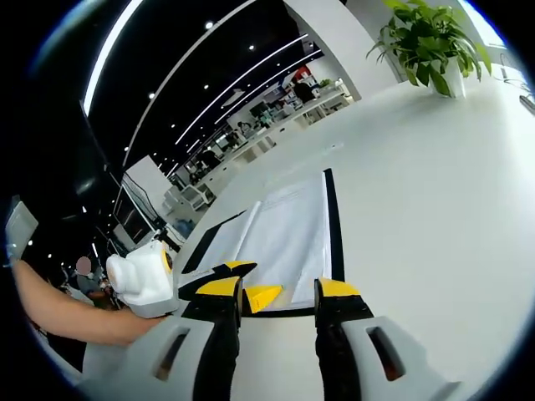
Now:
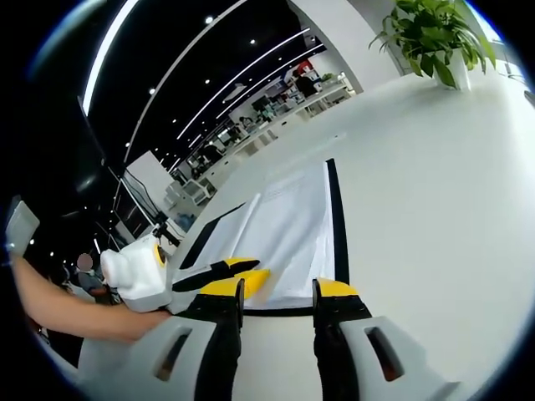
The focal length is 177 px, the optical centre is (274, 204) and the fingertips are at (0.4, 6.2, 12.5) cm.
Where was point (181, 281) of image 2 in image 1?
[186, 285]
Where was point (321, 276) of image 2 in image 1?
[323, 277]
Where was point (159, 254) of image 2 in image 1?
[167, 260]
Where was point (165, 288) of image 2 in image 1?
[172, 294]
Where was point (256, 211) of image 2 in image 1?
[256, 219]
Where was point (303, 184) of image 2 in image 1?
[302, 194]
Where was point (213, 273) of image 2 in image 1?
[215, 276]
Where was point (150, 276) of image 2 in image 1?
[158, 282]
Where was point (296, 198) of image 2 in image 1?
[295, 207]
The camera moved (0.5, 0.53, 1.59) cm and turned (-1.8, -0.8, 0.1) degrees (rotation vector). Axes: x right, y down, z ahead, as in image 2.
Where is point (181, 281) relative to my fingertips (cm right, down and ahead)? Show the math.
Same point in image 1: (186, 285)
Lens distortion: too large to triangulate
Depth ≈ 18.6 cm
Right of the camera ≈ -11.8 cm
Down from the camera ≈ 9.7 cm
Offset = (right, down, depth) - fingertips = (-11.8, 9.7, 18.6) - (0.4, 6.2, 12.5) = (-12.2, 3.5, 6.1) cm
Between the fingers? no
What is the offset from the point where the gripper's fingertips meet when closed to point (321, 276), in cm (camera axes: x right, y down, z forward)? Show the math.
Same point in image 1: (323, 277)
Lens distortion: small
With the camera's turn undone = (323, 277) rotated by (1.8, 0.8, -0.1) degrees = (325, 271)
Disparity in y = 271 - 276 = -5 px, too small to triangulate
Depth ≈ 16.2 cm
Right of the camera ≈ 4.7 cm
Down from the camera ≈ 7.3 cm
Offset = (right, down, depth) - fingertips = (4.7, 7.3, 16.2) - (0.4, 6.2, 12.5) = (4.3, 1.1, 3.7) cm
Between the fingers? no
